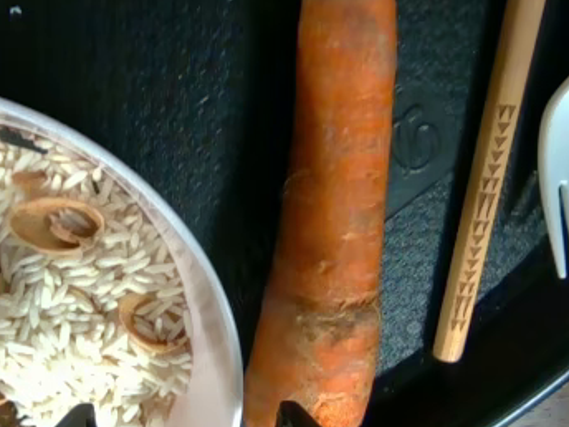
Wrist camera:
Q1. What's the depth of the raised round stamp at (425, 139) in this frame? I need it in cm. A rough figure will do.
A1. 15 centimeters

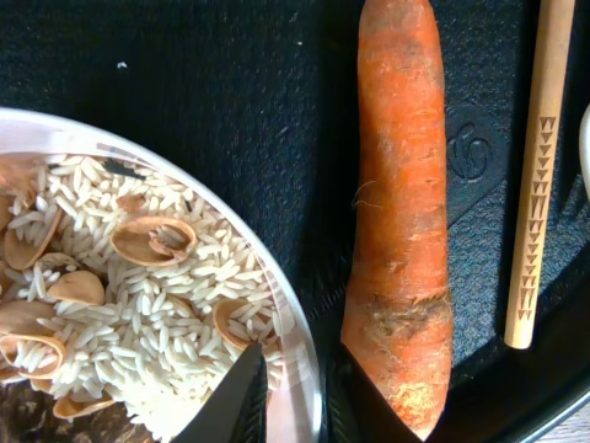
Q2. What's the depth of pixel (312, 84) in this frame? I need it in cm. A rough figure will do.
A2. 11 centimeters

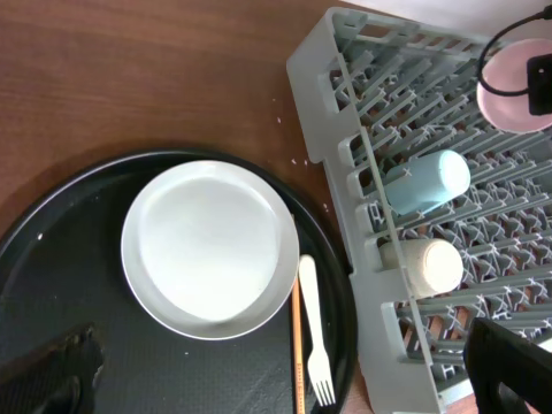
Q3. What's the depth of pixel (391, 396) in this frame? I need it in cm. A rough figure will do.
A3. 40 centimeters

